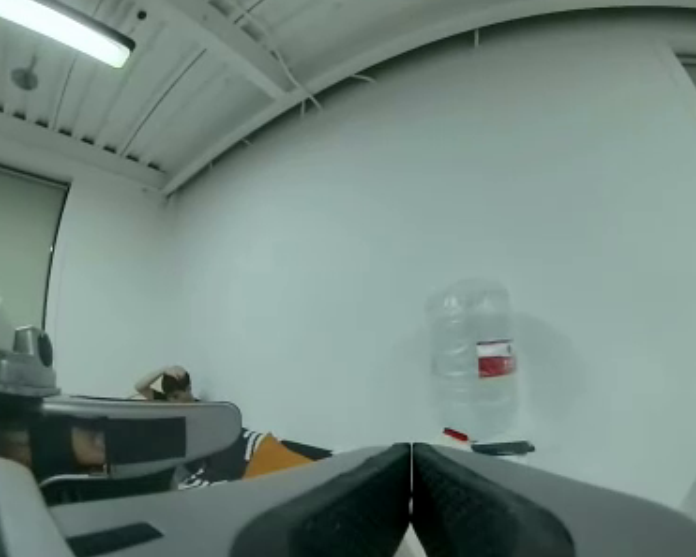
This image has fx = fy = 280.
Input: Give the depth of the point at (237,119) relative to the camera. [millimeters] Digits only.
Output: 2134
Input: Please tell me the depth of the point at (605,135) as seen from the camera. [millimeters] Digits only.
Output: 776
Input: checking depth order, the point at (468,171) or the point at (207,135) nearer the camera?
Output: point at (468,171)
